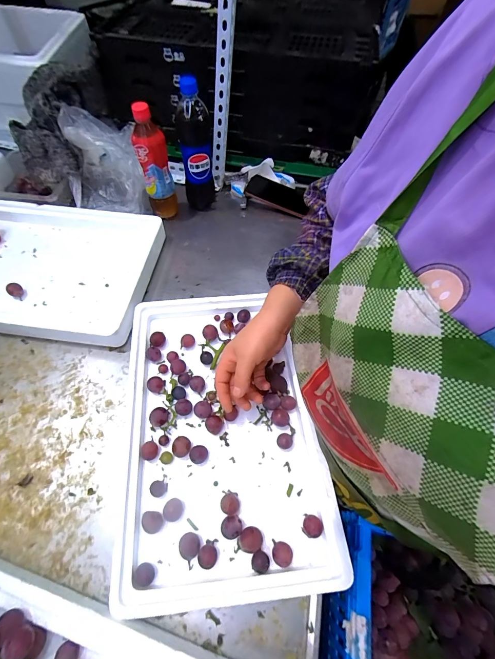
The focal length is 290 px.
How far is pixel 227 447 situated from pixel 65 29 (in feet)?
3.512

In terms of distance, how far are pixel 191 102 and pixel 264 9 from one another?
40.0 centimetres

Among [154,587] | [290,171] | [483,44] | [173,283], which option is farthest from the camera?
[290,171]

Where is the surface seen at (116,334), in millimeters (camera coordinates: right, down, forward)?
(-219, 10, 481)

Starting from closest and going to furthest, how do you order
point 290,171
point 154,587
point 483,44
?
point 483,44
point 154,587
point 290,171

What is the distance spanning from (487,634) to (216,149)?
38.48 inches

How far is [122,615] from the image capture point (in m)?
0.302

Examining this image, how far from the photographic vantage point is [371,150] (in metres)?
0.233

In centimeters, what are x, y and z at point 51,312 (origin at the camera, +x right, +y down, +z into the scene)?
(-36.1, -3.1, 52.9)

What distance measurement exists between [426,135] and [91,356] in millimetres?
529

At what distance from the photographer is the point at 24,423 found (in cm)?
43.8

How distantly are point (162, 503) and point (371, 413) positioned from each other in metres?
0.305

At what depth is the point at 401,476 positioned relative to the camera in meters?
0.212

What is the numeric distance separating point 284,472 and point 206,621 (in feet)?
0.617

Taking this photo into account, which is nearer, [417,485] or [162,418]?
[417,485]

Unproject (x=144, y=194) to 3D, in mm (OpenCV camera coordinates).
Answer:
(-245, -319, 699)

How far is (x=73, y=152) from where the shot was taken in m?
0.655

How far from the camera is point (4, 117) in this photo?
80.1cm

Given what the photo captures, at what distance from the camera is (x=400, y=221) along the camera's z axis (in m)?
0.215

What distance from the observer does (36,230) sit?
2.060 feet

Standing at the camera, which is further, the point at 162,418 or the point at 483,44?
the point at 162,418

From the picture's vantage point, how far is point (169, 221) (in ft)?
2.242

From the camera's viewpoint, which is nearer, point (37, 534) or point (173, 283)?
point (37, 534)
